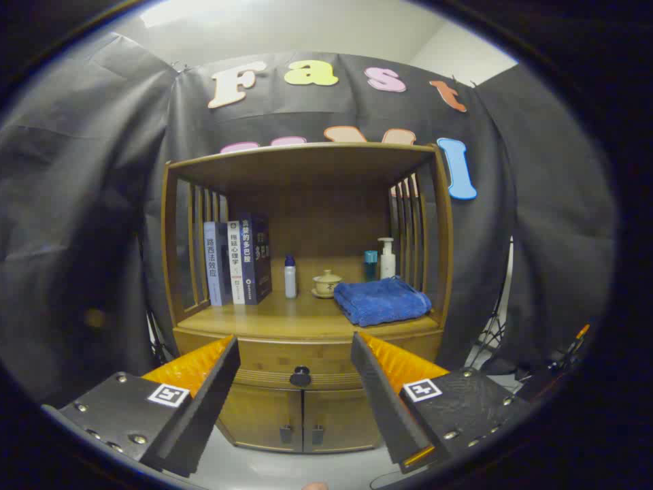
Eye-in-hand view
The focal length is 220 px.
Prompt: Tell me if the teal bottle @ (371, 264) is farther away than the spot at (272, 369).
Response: Yes

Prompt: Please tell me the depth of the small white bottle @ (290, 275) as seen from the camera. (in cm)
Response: 60.6 cm

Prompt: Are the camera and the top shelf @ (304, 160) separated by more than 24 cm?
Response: Yes

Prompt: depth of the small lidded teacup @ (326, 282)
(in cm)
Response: 58.9 cm

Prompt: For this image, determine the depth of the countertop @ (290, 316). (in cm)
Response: 45.7 cm

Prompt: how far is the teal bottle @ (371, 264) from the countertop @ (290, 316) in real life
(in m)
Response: 0.291 m

